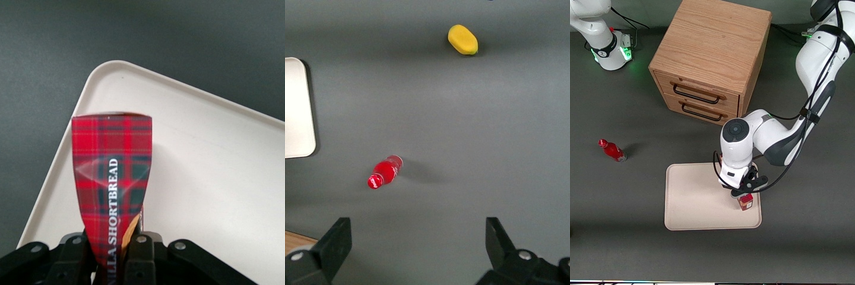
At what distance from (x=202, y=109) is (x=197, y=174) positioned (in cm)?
7.1

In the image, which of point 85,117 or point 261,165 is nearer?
point 85,117

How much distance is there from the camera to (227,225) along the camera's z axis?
24.8 cm

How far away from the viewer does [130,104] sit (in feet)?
0.838

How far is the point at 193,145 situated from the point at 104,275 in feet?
0.556

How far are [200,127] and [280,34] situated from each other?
14.8cm

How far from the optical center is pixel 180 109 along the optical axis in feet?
0.848

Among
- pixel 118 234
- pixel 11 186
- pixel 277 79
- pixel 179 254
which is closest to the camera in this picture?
pixel 179 254

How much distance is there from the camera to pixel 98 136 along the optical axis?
12.7 cm

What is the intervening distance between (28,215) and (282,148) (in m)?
0.285

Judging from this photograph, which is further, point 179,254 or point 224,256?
point 224,256

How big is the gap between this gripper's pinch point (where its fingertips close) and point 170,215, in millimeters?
101

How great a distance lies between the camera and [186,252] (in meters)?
0.104

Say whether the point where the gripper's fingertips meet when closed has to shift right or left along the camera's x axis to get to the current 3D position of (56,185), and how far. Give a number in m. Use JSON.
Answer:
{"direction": "left", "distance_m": 0.070}

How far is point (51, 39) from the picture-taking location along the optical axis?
26.0 cm

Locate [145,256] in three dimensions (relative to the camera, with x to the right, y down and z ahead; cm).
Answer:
(0.1, 5.0, 10.0)

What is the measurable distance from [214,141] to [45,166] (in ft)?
0.612

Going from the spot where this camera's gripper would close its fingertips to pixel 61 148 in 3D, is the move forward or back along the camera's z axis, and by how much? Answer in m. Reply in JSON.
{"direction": "forward", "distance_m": 0.076}

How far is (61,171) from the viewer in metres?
0.242

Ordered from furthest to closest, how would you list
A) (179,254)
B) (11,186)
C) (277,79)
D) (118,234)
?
(277,79) → (11,186) → (118,234) → (179,254)

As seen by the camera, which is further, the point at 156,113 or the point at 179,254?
the point at 156,113

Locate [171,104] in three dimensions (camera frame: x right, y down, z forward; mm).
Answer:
(32, -42, 258)

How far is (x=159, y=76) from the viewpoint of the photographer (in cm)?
25.3

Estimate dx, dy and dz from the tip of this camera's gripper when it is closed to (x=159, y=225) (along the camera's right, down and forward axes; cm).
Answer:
(3.8, 3.4, 8.2)

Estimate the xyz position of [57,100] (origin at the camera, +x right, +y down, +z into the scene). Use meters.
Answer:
(-0.094, -0.047, 0.252)

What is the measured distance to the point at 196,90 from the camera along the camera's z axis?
0.834 ft

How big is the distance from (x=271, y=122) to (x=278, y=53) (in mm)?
84
